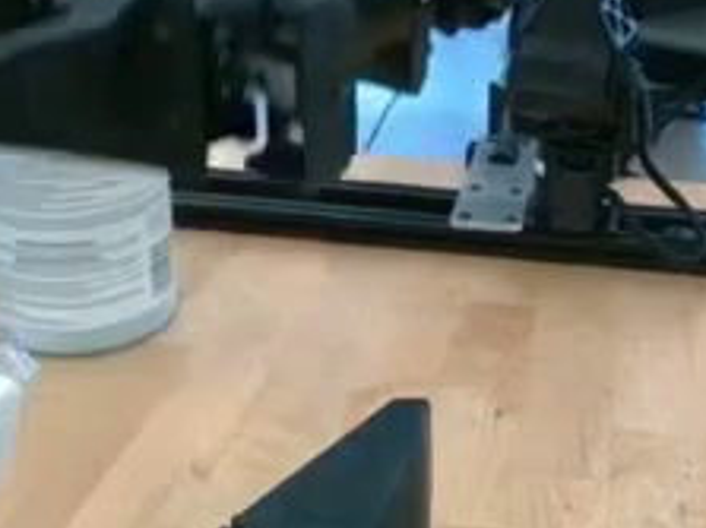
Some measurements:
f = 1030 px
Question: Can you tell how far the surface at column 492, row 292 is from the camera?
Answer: Roughly 64.8 cm from the viewpoint.

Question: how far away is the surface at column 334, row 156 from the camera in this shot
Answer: It's roughly 27.6 cm from the lens.

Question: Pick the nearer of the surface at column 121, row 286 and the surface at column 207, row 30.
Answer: Should be the surface at column 207, row 30.

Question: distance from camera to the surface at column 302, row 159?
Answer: About 27.3 cm from the camera.

